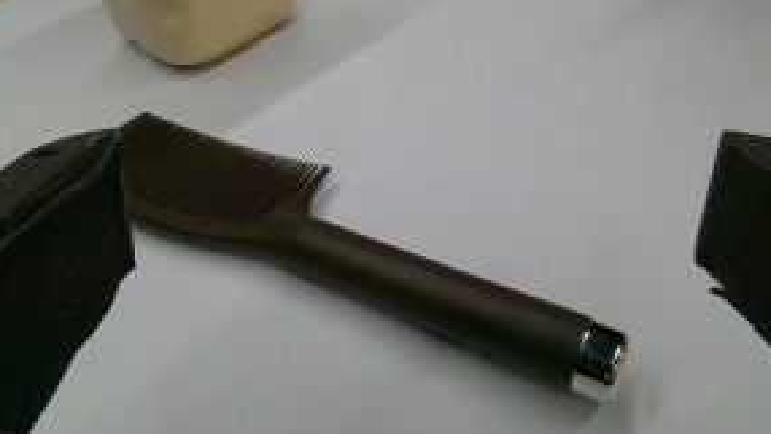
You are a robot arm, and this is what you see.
**The handle @ column 516, row 330 less wide than 0.03 m? Answer yes or no.**
yes

**how long the handle @ column 516, row 330 is? I need it in m. Digits only.**
0.11

**Calculate the distance from the comb @ column 219, row 192 to the handle @ column 516, row 330. I need it in m. Digits only.**
0.12

**which of the handle @ column 516, row 330 and the comb @ column 219, row 192 does the camera see from farther away**
comb

